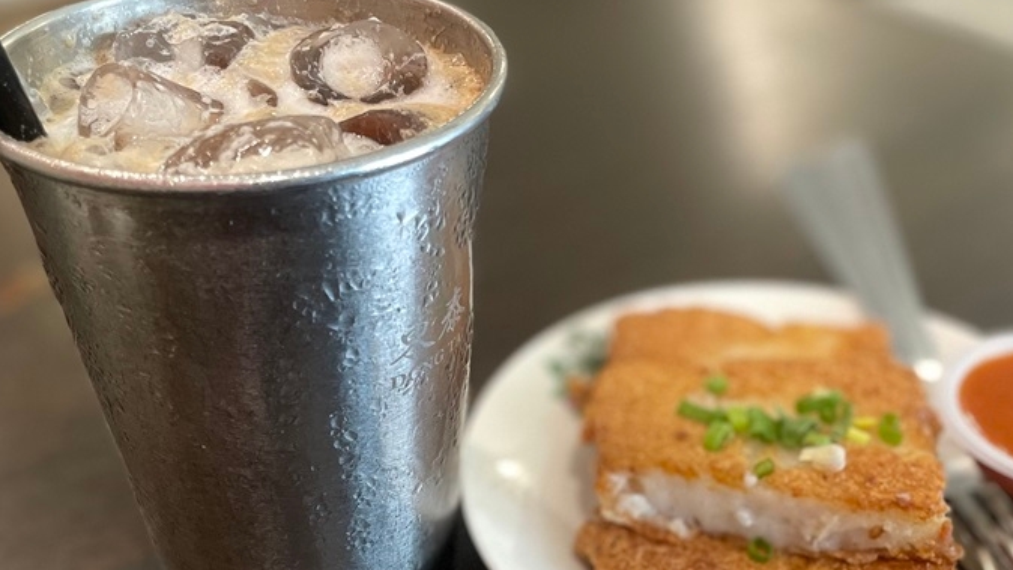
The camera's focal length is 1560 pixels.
Give an estimate of the overall length of the ice cube located at [260, 146]. 3.2 centimetres
Guess how far the pan-fried radish cake located at [770, 488] is from the lens. 33.8 centimetres
Based on this photo, what's the distance between the metal cup located at [277, 343] and the metal fork located at [896, 301]? 20.4 centimetres
